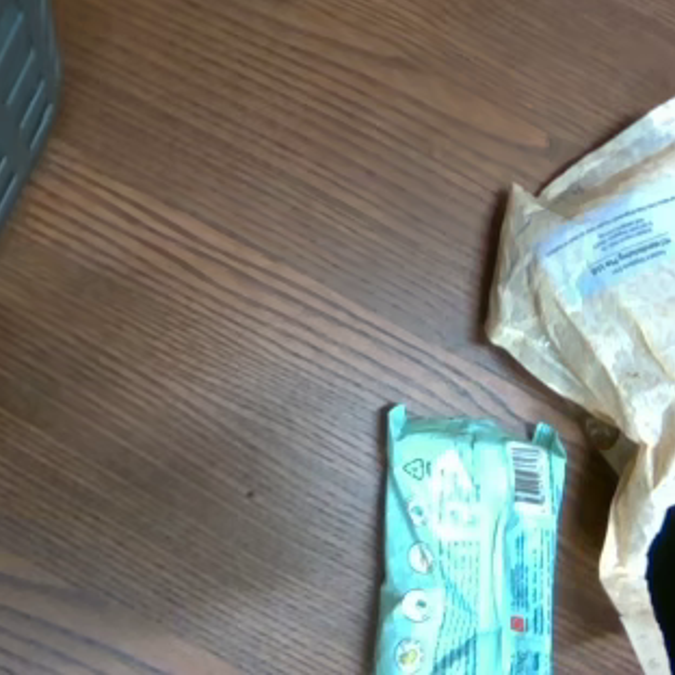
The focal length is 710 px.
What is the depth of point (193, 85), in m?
0.34
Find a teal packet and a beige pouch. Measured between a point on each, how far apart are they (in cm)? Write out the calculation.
Teal packet: at (472, 494), depth ~ 29.3 cm
Beige pouch: at (665, 310), depth ~ 29.0 cm
Gap in the image plane ~ 11.0 cm
Depth gap = 29.3 - 29.0 = 0.3 cm
Straight-line distance = sqrt(gap in the image plane**2 + depth gap**2) = sqrt(11.0**2 + 0.3**2) = 11.0 cm
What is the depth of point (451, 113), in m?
0.35
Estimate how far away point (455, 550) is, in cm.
28.8
